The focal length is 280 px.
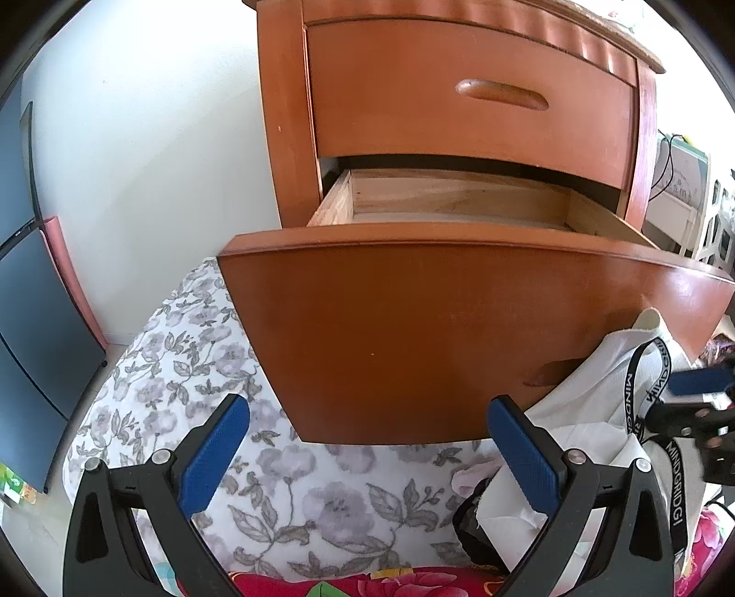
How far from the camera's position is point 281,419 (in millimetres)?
334

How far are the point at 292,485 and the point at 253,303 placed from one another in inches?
9.99

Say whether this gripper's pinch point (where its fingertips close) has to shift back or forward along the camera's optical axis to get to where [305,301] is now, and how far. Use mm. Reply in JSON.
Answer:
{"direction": "back", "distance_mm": 25}

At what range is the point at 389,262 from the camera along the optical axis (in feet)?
0.308

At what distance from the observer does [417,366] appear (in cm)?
12.7

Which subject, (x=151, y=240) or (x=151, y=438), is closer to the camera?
(x=151, y=438)

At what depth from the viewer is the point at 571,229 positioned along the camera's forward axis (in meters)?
0.349

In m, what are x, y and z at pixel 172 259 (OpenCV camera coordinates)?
(-0.658, -0.190, 0.777)

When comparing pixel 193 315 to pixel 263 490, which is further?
pixel 193 315

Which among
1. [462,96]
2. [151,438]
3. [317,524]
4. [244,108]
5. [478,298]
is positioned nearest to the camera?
[478,298]

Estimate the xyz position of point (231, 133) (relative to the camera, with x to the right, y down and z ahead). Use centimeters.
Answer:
(-33.8, -45.3, 53.5)

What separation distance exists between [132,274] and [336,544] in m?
1.156

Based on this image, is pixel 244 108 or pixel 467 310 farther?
pixel 244 108

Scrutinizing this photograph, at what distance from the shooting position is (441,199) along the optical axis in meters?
0.370

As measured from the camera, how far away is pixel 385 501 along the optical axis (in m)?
0.250

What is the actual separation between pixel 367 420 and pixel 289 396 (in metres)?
0.049

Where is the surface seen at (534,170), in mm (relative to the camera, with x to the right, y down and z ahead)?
(267, -231, 346)

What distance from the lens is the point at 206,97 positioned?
1.520 feet

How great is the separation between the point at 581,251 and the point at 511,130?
21.7 cm

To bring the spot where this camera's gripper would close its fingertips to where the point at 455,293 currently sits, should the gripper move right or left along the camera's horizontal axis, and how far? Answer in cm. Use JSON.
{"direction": "right", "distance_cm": 3.3}

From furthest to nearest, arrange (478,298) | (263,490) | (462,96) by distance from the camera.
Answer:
(263,490)
(462,96)
(478,298)

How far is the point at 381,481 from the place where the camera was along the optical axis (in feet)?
0.879

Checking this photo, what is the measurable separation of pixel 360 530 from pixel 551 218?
50.2 centimetres

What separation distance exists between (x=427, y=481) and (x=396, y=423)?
16.2 cm

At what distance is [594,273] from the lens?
0.089 meters

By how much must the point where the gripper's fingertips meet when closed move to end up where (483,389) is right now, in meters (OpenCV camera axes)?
(0.062, 0.005, 0.007)

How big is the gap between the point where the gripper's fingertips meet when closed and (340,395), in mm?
20
